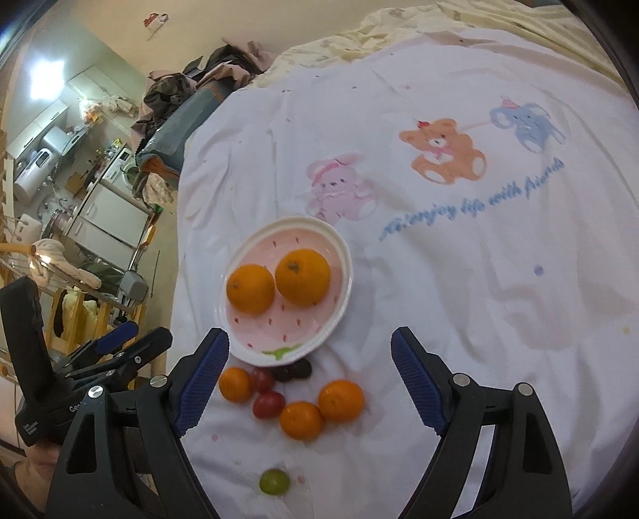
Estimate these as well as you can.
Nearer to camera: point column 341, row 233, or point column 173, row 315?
point column 341, row 233
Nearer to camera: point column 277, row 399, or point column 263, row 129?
point column 277, row 399
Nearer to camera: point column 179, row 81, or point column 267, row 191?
point column 267, row 191
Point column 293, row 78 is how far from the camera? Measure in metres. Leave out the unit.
0.563
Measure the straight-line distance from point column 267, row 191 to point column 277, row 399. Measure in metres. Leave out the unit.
0.324
